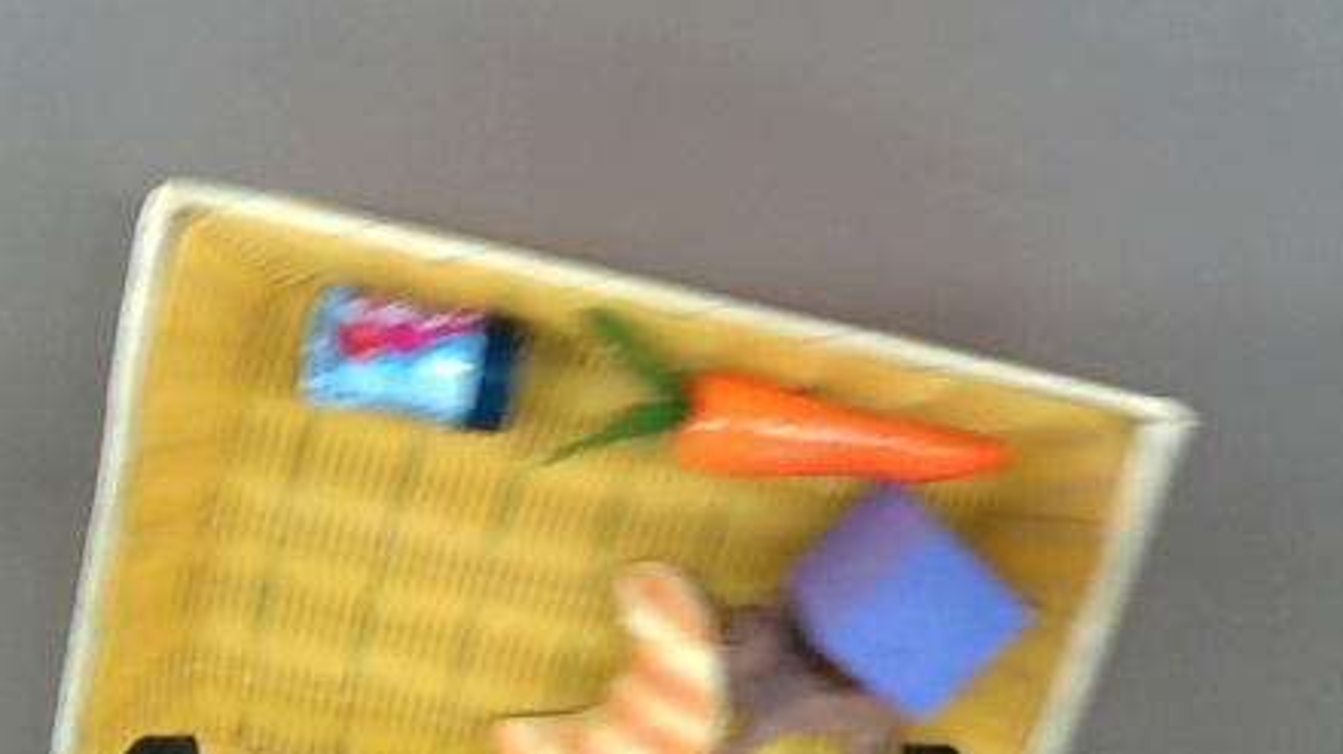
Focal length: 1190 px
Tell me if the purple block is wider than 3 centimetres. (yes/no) yes
